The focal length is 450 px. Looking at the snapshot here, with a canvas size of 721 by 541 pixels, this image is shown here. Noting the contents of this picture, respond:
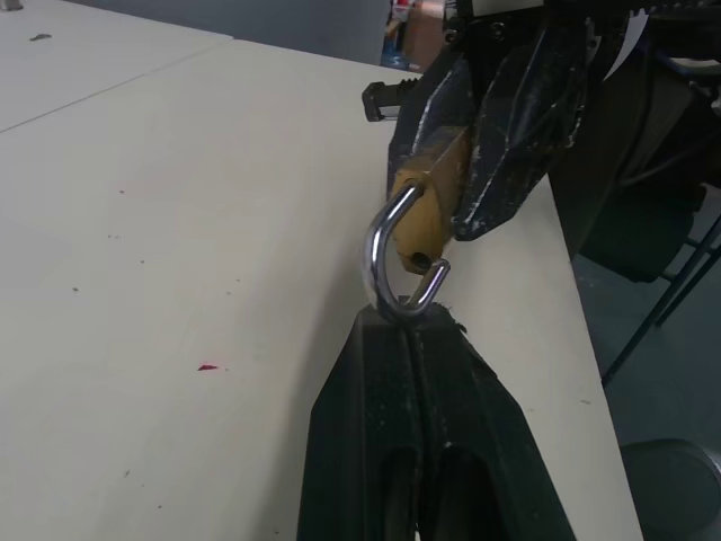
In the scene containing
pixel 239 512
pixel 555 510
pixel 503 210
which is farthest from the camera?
pixel 239 512

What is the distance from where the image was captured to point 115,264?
8.39 inches

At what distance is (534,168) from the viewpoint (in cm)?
9.4

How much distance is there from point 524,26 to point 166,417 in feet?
0.54

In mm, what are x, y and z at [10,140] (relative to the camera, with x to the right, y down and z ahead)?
(-229, -87, 287)

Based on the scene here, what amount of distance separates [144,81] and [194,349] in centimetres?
32.7

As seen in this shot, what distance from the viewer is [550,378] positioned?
19.7 centimetres

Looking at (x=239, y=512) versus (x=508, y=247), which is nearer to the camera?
(x=239, y=512)

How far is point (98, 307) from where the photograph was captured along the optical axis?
191mm

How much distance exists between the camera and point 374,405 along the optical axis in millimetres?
63

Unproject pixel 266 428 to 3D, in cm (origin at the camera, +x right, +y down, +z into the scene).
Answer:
(-3.4, 5.6, 15.9)

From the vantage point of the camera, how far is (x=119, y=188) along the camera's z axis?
26.3 cm

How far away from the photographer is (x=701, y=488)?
0.24 meters

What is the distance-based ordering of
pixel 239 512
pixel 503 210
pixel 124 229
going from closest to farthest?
pixel 503 210
pixel 239 512
pixel 124 229

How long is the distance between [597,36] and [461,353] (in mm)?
93

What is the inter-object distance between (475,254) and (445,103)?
0.529 ft

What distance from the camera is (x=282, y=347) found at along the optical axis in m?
0.19

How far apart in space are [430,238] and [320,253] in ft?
0.52

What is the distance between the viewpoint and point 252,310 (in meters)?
0.20

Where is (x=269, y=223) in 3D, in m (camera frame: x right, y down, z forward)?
(-0.052, -0.028, 0.256)

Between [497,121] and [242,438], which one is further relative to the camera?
[242,438]

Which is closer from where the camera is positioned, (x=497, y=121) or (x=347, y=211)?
(x=497, y=121)

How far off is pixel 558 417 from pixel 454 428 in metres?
0.14
